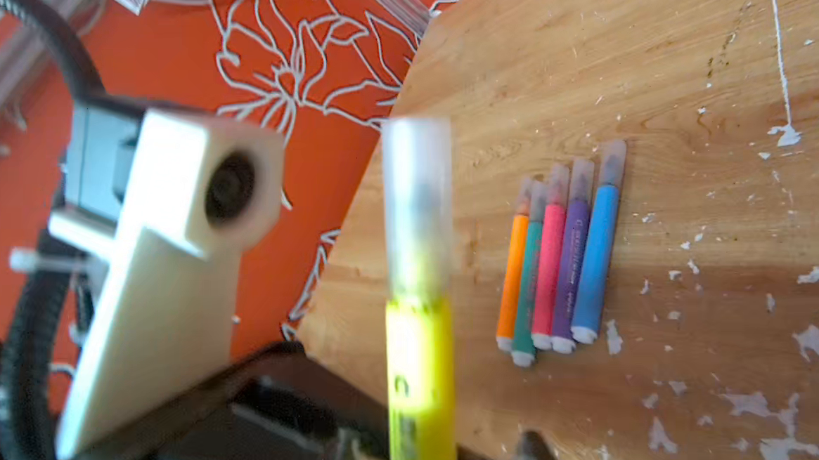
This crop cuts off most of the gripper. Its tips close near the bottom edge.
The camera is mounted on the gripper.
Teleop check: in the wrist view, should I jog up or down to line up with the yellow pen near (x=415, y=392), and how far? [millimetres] Up 5 mm
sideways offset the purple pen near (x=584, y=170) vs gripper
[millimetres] Right 115 mm
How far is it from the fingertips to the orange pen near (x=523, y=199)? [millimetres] ~305 mm
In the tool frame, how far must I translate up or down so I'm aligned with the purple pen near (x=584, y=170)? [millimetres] Down 60 mm
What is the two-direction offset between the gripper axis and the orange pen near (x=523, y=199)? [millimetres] Right 76 mm, down 95 mm
